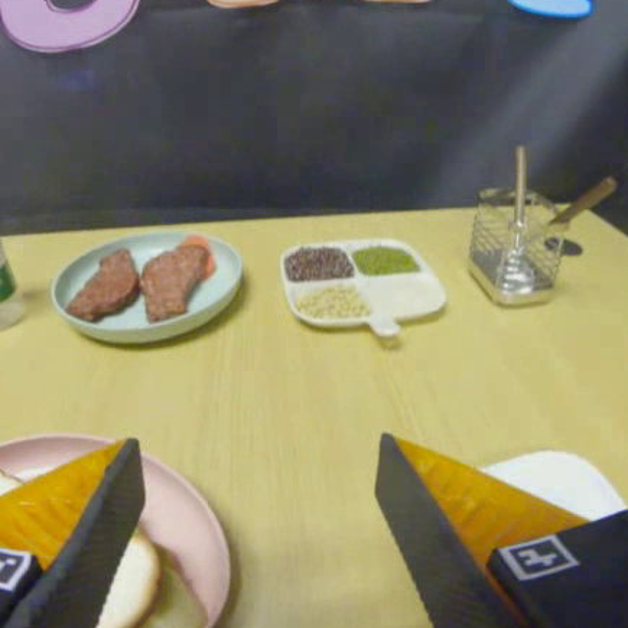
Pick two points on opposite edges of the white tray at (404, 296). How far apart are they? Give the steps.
Actual size ≈ 16.8 cm
Edges: (285, 288), (443, 288)
Size in the image = 443 - 285 = 158 px
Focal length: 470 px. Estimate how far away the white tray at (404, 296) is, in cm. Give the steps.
Depth = focal length × actual size / size in the image = 470 × 16.8 / 158 = 50.0 cm
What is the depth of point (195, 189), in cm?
75.4
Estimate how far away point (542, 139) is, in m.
0.671
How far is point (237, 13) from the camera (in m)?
0.607
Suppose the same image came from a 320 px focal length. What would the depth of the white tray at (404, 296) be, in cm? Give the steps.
Depth = focal length × actual size / size in the image = 320 × 16.8 / 158 = 34.0 cm
